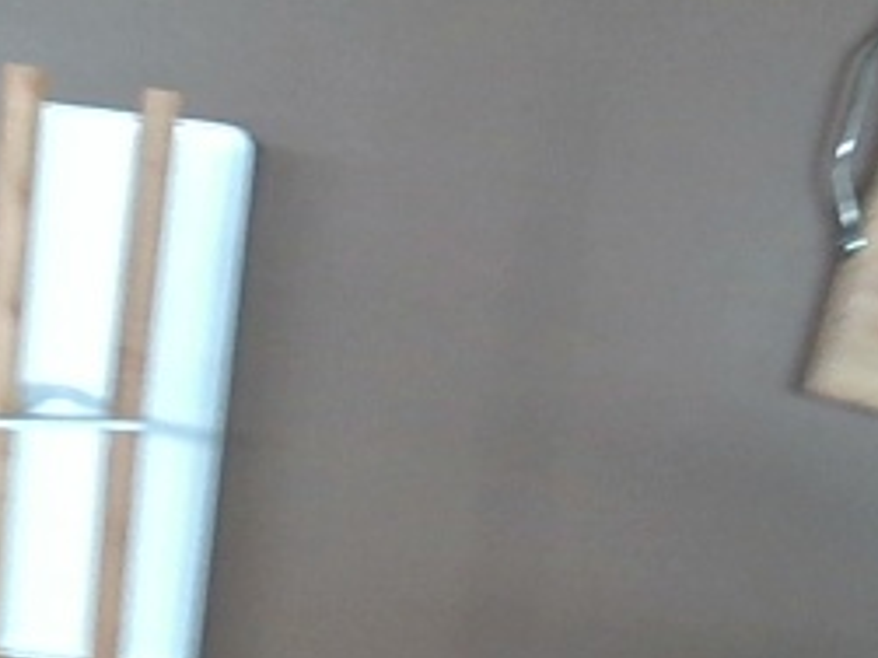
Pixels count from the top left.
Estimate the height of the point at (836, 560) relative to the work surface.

0.0 inches

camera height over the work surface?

23.2 inches

